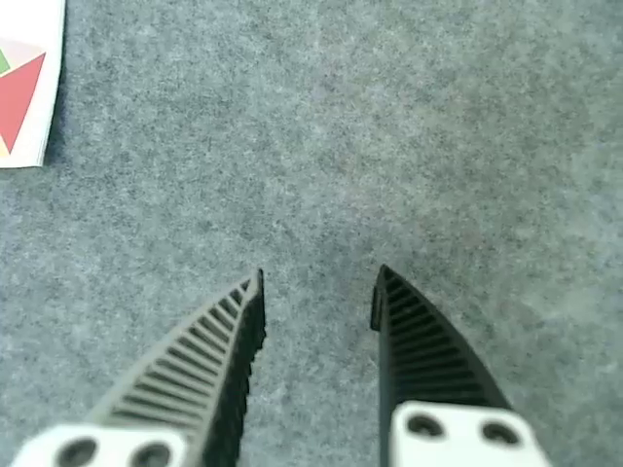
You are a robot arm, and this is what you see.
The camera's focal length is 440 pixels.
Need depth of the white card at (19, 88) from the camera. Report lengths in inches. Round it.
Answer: Its depth is about 7 inches.
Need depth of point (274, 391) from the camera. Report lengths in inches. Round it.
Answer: Its depth is about 7 inches.
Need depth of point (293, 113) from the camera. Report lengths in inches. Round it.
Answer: Its depth is about 7 inches.
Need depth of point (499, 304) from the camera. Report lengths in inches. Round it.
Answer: Its depth is about 7 inches.
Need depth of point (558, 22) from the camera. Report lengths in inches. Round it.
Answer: Its depth is about 7 inches.
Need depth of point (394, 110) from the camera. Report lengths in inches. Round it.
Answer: Its depth is about 7 inches.
